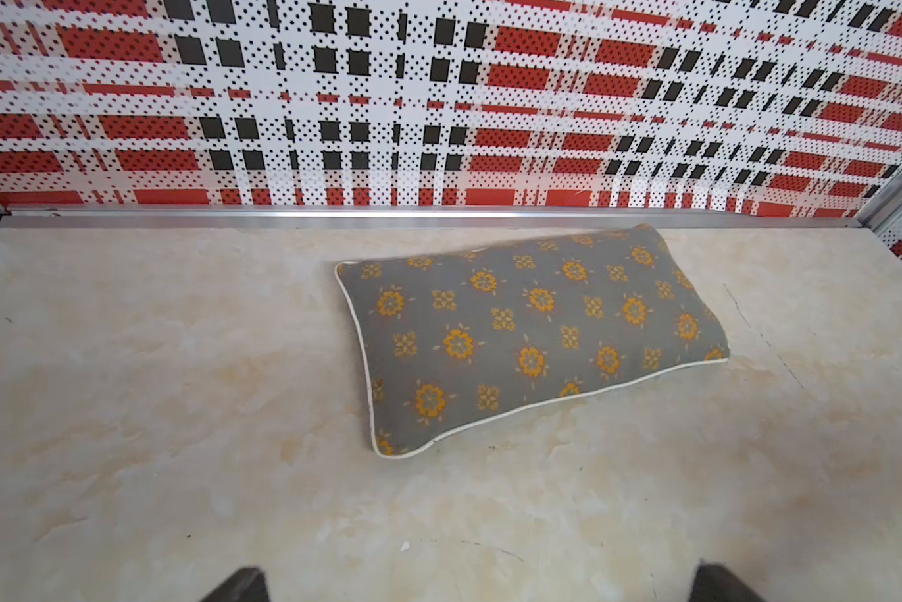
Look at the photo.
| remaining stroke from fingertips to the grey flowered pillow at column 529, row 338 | 270 mm |
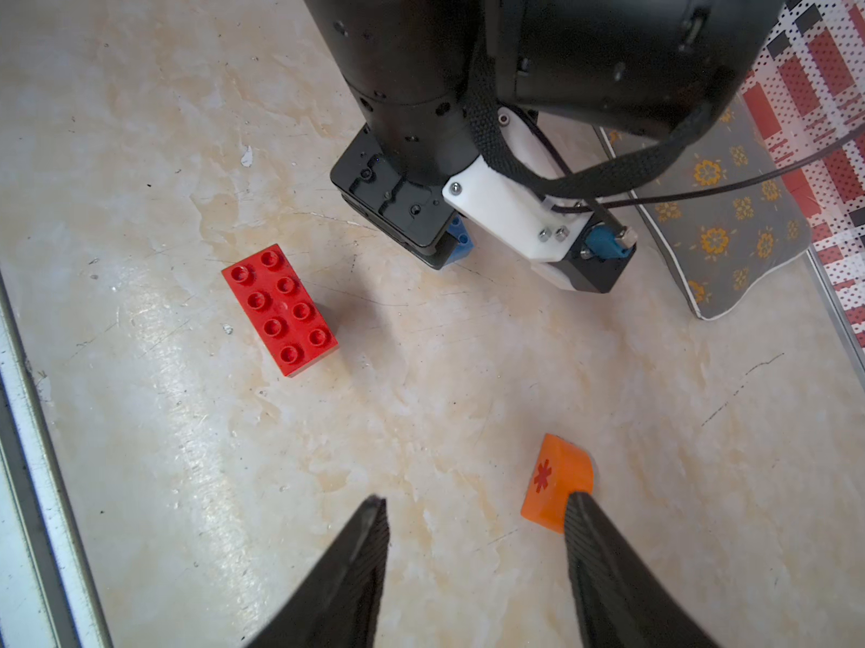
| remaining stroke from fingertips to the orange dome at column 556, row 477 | 133 mm |
